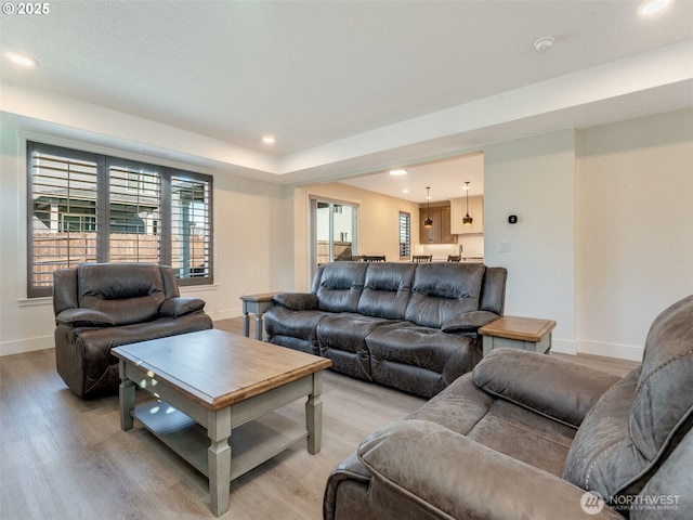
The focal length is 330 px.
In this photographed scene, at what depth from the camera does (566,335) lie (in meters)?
3.58

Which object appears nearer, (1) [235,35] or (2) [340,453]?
(2) [340,453]

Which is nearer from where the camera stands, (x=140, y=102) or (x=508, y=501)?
(x=508, y=501)

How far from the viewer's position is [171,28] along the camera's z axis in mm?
2363

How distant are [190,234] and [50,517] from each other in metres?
4.15

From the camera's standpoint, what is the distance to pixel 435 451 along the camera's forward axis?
0.77 metres

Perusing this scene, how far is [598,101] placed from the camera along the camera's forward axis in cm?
294

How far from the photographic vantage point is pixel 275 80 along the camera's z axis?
3.10 m

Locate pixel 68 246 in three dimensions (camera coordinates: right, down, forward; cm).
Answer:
(-329, -16, 390)

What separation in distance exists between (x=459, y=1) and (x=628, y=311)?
336 centimetres

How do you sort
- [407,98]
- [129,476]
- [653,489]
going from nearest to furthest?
1. [653,489]
2. [129,476]
3. [407,98]

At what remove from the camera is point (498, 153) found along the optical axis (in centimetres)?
397

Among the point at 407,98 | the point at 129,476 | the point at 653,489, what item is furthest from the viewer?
the point at 407,98

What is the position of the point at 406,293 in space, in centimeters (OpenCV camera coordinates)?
(58, 32, 316)

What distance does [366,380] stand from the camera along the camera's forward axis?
9.13 feet

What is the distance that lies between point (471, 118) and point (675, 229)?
2.24m

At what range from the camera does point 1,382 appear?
2.75 m

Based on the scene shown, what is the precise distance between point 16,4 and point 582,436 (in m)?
3.72

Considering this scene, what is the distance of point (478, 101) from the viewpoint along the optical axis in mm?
3514

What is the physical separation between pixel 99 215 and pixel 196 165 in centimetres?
148

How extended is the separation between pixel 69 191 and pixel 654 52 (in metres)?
6.00

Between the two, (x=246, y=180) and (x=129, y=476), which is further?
(x=246, y=180)

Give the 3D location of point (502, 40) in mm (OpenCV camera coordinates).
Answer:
(1196, -1676, 2516)
